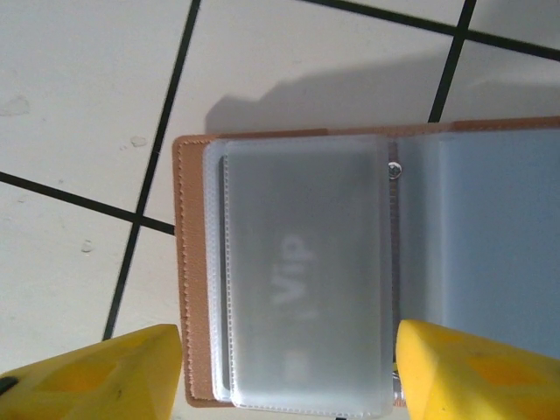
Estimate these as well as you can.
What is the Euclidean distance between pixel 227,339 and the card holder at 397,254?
6.8 cm.
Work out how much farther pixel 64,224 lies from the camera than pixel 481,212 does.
2.4 cm.
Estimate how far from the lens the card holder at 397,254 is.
12.2 cm.
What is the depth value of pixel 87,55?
13.9 cm.
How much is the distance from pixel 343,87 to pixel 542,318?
10.7 cm.
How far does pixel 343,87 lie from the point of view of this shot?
12.9 cm.
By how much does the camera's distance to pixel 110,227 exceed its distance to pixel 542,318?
2.2 cm.
